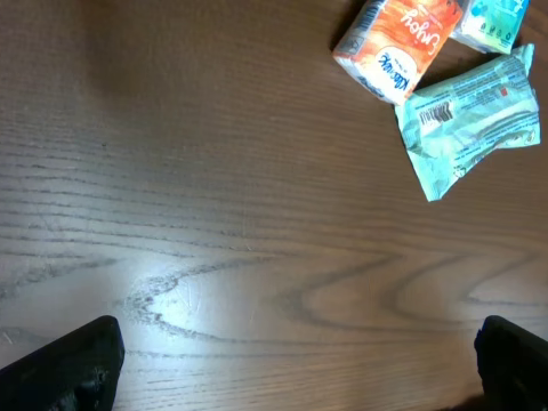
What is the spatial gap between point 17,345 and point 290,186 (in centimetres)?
19.5

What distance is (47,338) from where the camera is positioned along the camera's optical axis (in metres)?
0.237

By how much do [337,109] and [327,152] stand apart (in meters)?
0.030

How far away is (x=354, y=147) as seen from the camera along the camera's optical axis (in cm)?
26.5

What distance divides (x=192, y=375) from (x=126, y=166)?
6.52 inches

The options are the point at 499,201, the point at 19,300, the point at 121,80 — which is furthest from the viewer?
the point at 499,201

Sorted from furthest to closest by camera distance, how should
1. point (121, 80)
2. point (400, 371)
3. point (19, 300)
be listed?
point (400, 371) → point (19, 300) → point (121, 80)

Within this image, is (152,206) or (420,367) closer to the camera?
(152,206)

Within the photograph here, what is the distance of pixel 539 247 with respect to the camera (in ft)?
1.255

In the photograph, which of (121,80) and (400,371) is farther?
(400,371)

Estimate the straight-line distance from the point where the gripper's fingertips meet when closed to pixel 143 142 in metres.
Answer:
0.162

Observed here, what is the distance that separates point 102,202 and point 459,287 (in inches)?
12.84

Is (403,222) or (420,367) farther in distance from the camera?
(420,367)

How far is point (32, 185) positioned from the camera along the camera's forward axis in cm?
20.6

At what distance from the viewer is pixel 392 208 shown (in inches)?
11.63

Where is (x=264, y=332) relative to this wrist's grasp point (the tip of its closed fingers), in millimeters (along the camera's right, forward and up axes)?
(-12, 197, -66)

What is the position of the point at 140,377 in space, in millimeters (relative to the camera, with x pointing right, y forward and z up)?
(-94, 269, -123)

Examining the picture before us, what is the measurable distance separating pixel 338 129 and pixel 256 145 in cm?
6.0

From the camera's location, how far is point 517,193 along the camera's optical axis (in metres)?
0.343

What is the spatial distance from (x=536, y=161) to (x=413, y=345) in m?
0.215

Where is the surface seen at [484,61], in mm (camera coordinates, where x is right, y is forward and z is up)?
(164, 277, 112)

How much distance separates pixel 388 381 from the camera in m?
0.368

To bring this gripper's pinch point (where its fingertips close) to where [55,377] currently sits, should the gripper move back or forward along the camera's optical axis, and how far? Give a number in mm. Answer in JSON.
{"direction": "back", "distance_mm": 22}

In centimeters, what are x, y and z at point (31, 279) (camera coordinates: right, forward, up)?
(-14.1, 22.2, -4.3)

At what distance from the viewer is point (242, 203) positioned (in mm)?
251

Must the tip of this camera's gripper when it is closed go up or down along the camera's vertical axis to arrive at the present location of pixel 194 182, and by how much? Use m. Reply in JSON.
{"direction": "up", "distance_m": 0.049}

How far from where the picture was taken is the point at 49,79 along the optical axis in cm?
19.3
